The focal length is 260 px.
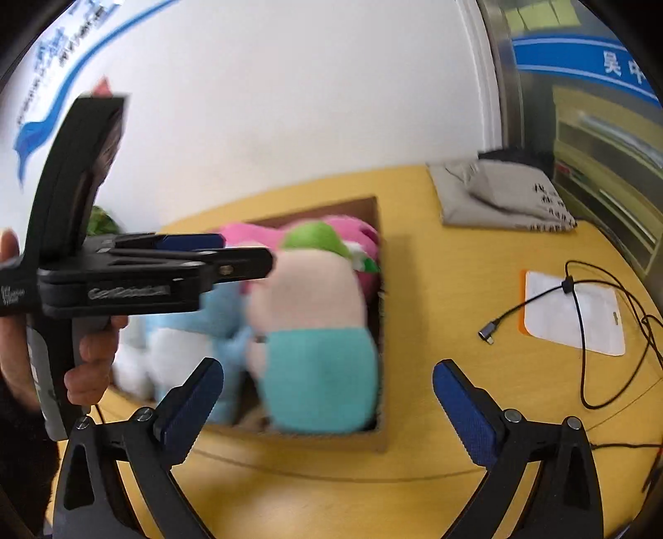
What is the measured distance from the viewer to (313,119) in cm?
64.4

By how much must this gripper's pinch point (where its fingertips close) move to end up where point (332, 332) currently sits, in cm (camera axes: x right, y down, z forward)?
(0.2, -0.3, 4.8)

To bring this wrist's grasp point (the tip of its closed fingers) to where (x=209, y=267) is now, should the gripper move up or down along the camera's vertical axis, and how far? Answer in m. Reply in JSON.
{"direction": "up", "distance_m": 0.044}

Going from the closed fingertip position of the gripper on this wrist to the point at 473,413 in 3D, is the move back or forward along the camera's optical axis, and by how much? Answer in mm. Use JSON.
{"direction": "back", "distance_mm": 60}

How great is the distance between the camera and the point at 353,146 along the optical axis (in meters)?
0.69

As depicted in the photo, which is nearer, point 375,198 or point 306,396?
point 306,396

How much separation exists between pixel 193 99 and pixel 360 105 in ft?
1.79

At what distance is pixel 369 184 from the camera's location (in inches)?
25.46

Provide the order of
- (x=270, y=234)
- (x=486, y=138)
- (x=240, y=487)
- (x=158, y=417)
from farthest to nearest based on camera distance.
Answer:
(x=486, y=138)
(x=270, y=234)
(x=240, y=487)
(x=158, y=417)

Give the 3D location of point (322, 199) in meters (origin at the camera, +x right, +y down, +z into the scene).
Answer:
(-0.013, -0.225, 0.643)

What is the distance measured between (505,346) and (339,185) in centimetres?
60.3

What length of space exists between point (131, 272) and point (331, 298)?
0.442ft

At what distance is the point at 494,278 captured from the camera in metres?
0.30

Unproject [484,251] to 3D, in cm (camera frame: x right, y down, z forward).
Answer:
(25.0, -5.3, 34.9)

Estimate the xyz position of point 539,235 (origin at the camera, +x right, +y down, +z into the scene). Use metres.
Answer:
(0.387, -0.090, 0.338)

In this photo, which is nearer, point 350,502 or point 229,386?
point 350,502

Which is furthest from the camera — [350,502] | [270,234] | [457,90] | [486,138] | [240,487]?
[486,138]

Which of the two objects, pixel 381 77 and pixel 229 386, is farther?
pixel 381 77

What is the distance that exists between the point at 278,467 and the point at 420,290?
0.28 m

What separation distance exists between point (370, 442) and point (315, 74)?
81.3 cm

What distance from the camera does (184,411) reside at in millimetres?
70

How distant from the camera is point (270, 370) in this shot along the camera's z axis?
17.8 cm

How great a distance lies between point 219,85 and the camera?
22.02 inches

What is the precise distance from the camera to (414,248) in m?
0.40

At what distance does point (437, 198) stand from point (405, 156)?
0.28 m

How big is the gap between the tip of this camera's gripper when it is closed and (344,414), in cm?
6.1

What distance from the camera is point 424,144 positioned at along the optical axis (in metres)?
0.65
